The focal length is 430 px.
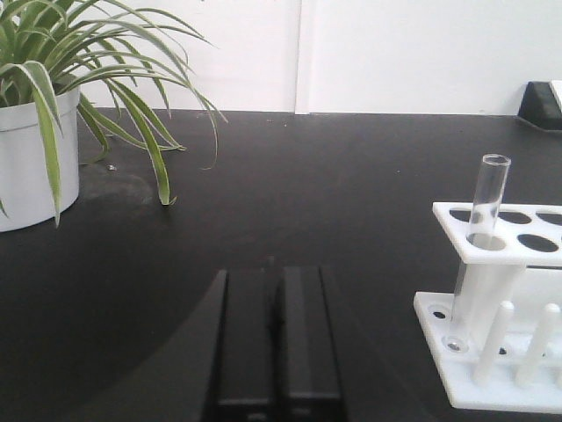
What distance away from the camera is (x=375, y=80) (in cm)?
83.2

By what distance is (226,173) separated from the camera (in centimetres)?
58.6

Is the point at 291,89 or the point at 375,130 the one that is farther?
the point at 291,89

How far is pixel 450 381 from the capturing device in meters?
0.292

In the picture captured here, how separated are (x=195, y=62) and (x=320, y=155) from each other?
1.047 feet

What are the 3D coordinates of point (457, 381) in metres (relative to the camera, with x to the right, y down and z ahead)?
(0.125, 0.126, 0.293)

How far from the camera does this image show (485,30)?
797mm

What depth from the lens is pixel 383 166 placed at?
626 mm

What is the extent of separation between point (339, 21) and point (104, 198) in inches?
20.50

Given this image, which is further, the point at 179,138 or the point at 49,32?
the point at 179,138

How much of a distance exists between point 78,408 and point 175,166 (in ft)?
1.218

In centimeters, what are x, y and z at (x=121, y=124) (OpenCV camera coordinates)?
(-25.9, -11.8, 75.1)

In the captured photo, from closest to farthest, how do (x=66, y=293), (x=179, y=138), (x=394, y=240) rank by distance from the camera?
(x=66, y=293), (x=394, y=240), (x=179, y=138)

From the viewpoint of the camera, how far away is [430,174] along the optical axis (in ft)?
1.989

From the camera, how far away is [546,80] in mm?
841

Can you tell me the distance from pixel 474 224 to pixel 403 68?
60.9cm

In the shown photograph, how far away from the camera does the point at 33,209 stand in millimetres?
445

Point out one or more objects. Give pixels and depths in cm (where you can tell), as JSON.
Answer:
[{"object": "potted plant", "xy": [39, 132]}, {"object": "black table", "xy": [307, 176], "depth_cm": 58.6}]
